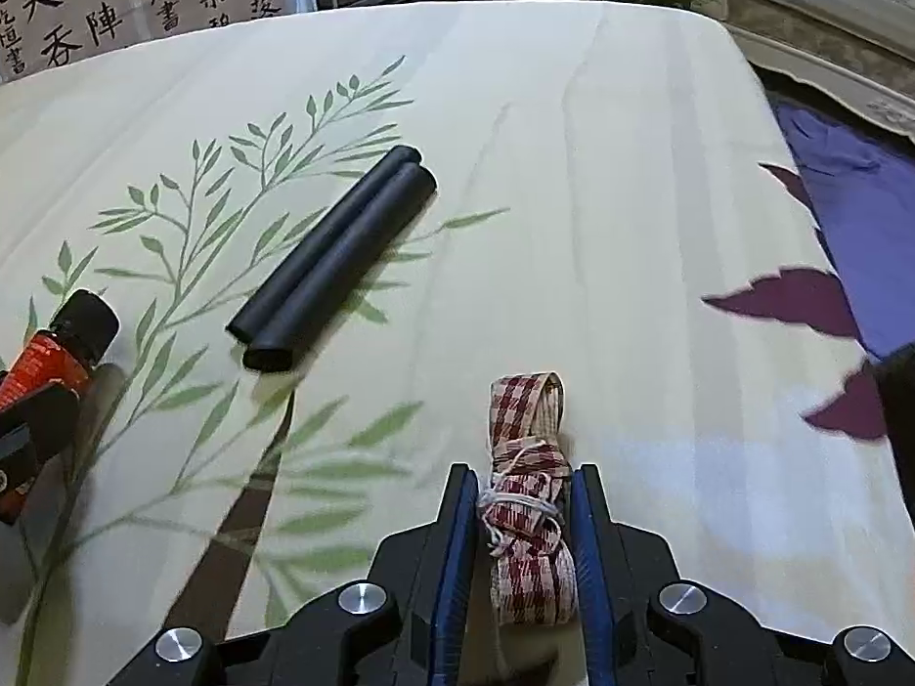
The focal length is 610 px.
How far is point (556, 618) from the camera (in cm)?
10.7
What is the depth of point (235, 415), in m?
0.15
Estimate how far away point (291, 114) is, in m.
0.25
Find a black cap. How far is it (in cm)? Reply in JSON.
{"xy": [86, 325], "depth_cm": 13.9}
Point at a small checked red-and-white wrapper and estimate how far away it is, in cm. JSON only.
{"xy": [532, 581], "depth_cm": 10.6}
